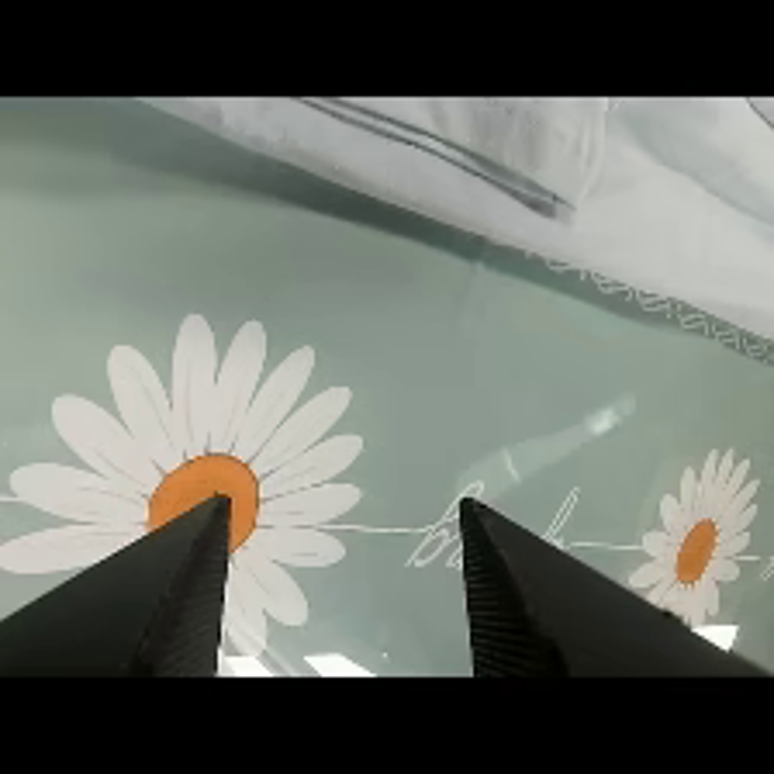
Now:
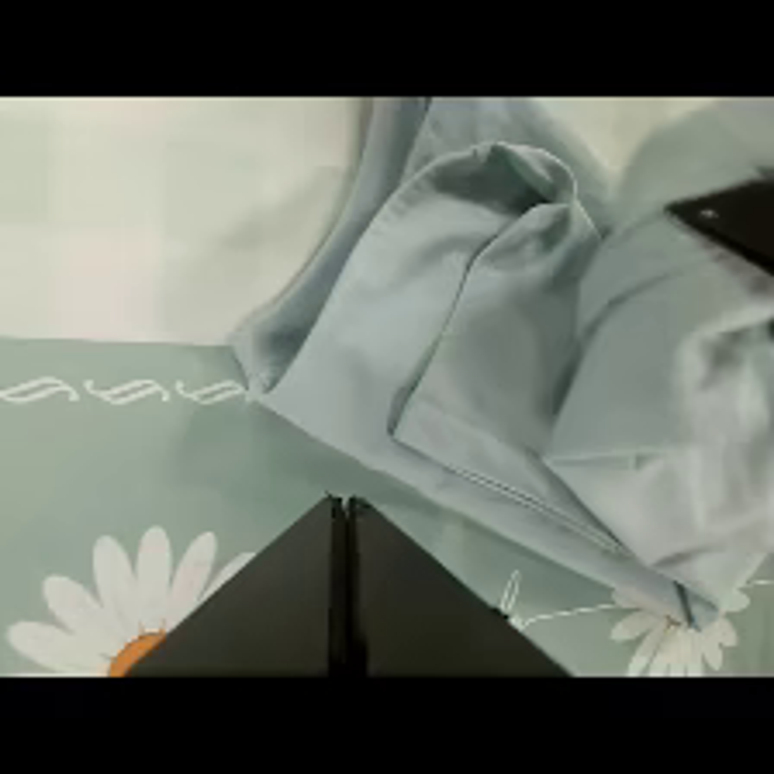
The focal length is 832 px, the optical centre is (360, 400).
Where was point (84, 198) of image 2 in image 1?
out of view
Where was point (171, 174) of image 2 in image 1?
out of view
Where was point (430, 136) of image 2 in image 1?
out of view
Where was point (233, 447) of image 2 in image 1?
[358, 246]
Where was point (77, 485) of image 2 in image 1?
[178, 231]
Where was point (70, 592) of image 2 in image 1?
[135, 369]
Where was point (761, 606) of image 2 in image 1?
[745, 580]
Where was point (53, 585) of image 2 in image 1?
[117, 354]
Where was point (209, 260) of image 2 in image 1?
out of view
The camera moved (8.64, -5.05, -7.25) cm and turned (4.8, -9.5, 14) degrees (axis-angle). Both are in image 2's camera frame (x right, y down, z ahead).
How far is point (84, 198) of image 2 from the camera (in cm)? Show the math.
Match in image 1: out of view, so can't triangulate
Depth by eye ~ 30.5 cm
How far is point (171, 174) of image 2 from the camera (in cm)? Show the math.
Match in image 1: out of view, so can't triangulate
Depth by eye ~ 32.0 cm
